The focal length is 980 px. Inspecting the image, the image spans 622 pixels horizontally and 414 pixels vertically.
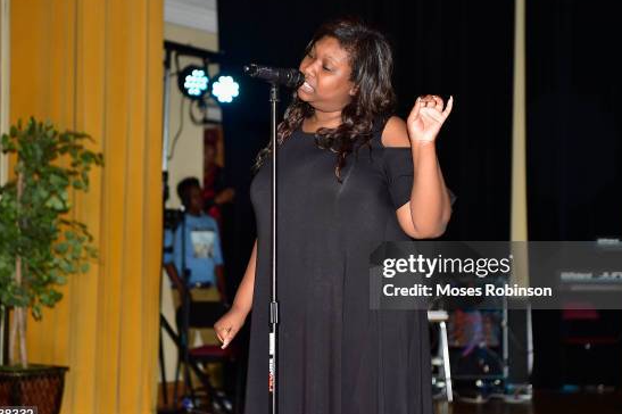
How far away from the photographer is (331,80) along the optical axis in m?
2.24

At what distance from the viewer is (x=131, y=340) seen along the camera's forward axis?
17.1 feet

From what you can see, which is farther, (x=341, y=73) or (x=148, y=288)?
(x=148, y=288)

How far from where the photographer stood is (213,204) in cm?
716

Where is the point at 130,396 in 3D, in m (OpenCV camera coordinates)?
(-0.96, 1.01, 5.20)

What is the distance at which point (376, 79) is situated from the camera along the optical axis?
89.7 inches

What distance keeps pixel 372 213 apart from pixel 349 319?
0.24m

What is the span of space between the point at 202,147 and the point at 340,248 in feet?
18.2

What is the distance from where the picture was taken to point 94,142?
5.13m

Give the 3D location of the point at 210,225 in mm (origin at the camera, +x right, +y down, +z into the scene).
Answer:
(-690, 129, 6749)

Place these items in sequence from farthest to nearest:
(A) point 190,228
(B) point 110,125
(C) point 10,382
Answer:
1. (A) point 190,228
2. (B) point 110,125
3. (C) point 10,382

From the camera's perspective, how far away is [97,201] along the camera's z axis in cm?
515

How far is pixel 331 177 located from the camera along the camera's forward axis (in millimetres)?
2205

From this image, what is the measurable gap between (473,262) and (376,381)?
4708 mm

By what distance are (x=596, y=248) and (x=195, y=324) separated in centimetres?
292

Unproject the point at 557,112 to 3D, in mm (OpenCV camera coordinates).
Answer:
(1923, -740, 7631)

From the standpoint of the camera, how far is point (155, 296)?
5278 millimetres

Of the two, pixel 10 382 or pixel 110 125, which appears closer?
pixel 10 382

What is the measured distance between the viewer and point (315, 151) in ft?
7.49

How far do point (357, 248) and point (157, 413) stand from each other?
13.0ft

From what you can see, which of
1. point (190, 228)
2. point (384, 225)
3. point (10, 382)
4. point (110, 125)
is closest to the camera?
point (384, 225)

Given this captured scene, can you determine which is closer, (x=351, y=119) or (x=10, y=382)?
(x=351, y=119)

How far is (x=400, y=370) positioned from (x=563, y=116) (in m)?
5.85
